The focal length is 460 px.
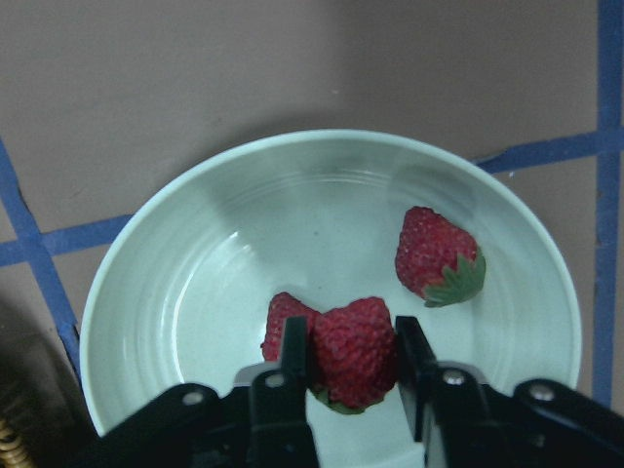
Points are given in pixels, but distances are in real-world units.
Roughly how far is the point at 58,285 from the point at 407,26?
17.3cm

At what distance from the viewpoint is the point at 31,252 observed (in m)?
0.19

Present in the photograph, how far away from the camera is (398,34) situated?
166 mm

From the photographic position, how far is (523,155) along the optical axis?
18.2 cm

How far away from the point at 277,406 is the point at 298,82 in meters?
0.12

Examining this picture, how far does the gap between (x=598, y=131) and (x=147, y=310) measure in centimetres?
19.3

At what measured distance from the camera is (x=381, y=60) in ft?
0.55

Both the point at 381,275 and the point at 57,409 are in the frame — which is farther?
the point at 57,409

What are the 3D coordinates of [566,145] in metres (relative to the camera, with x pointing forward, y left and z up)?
(0.182, -0.099, 0.035)

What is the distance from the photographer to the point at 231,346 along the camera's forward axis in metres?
0.20

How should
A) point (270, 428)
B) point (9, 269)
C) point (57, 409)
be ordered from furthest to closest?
point (57, 409), point (9, 269), point (270, 428)

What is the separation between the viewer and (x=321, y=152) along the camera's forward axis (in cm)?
16.1

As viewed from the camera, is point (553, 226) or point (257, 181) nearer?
point (257, 181)

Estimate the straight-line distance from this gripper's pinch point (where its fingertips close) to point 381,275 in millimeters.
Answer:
39

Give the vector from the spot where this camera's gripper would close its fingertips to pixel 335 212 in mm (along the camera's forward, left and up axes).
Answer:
(20, 5, 47)

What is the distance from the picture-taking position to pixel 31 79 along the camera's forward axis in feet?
0.54

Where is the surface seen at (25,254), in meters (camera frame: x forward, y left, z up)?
(0.186, 0.120, -0.009)

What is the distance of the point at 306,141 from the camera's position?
0.513 feet

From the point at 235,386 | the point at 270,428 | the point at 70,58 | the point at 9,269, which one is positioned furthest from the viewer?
the point at 9,269

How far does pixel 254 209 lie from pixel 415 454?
0.14 metres

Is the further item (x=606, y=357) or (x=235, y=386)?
(x=606, y=357)

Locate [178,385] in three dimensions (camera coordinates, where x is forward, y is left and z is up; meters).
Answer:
(0.108, 0.034, -0.036)

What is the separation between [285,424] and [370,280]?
108 mm

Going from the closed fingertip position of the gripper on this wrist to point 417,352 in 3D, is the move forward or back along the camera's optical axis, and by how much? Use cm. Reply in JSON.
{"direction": "back", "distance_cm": 3.2}

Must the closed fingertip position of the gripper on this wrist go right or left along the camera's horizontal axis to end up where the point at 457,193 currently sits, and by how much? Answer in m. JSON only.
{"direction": "right", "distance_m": 0.040}

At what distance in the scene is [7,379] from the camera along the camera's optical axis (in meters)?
0.20

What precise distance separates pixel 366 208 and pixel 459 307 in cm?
6.1
